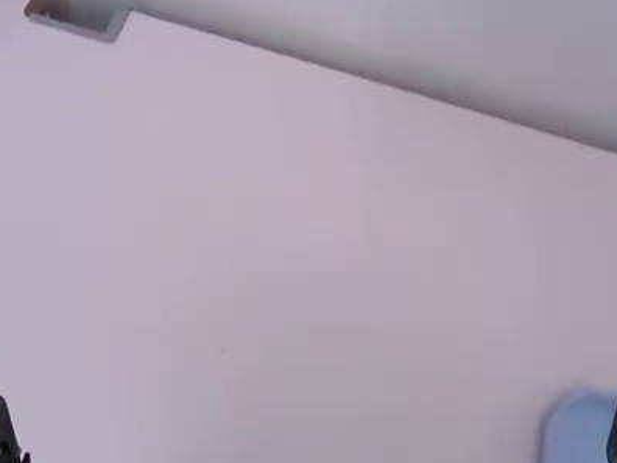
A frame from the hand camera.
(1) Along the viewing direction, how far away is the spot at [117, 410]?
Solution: About 32.1 cm.
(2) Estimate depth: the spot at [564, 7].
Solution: Roughly 36.0 cm.
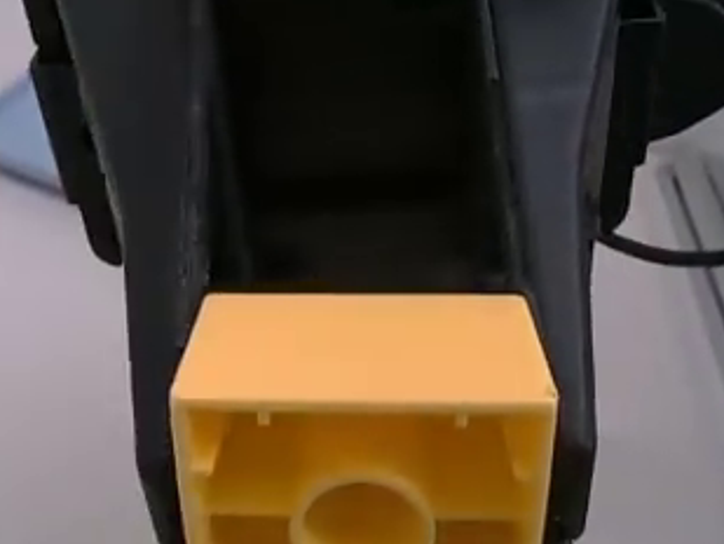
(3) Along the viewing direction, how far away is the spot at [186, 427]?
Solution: About 7.5 cm.
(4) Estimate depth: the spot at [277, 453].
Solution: Roughly 7.6 cm.
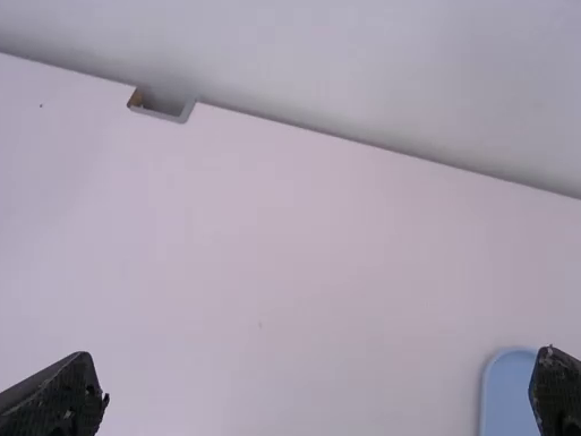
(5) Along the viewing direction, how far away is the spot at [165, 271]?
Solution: About 38.2 cm.
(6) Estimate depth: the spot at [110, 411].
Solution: Roughly 33.0 cm.
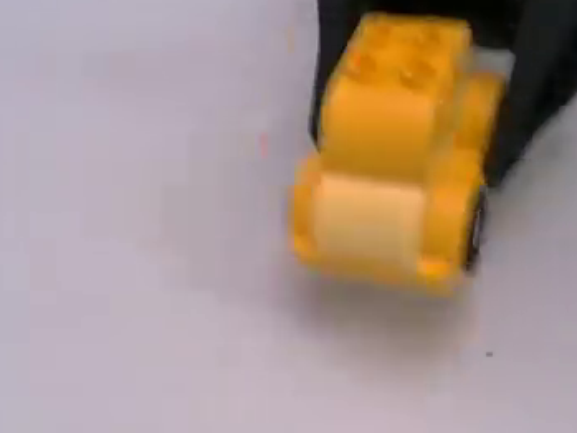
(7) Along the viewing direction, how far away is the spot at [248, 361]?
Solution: About 22.7 cm.
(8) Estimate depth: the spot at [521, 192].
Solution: Roughly 26.2 cm.
